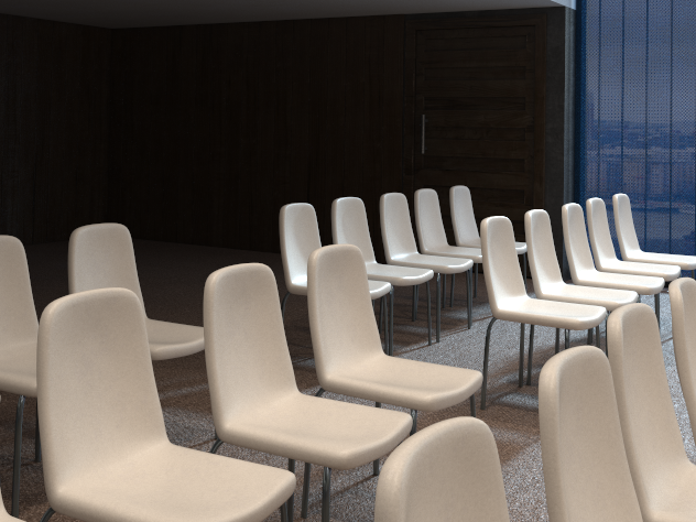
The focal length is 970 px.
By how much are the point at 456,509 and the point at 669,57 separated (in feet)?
24.9

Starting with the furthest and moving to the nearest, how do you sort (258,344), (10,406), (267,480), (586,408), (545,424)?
(10,406), (258,344), (267,480), (586,408), (545,424)

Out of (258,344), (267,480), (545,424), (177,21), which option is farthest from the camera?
(177,21)

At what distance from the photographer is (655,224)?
8559mm

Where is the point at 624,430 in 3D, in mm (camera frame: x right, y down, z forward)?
(633, 378, 2346)

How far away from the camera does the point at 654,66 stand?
8.38 meters

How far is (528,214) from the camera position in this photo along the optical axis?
5.32 metres

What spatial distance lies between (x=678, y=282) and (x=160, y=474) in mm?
1582

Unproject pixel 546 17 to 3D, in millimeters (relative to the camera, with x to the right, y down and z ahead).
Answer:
(1800, -2187, 8567)

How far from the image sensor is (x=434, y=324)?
22.4 feet

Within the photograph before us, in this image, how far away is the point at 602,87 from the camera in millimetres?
8609

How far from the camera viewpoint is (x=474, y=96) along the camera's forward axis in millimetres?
9012

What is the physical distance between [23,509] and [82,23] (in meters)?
8.14

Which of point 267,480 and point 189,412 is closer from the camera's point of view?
point 267,480

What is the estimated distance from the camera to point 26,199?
33.7 ft

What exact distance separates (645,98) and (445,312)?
285 cm

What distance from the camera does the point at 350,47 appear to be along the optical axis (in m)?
9.55

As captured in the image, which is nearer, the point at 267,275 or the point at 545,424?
the point at 545,424

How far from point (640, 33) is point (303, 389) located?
5094 millimetres

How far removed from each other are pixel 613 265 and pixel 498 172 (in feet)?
8.52

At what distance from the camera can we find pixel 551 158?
8717 mm

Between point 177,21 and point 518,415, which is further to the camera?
point 177,21

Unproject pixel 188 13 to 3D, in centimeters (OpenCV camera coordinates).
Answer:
(-161, -248, 946)
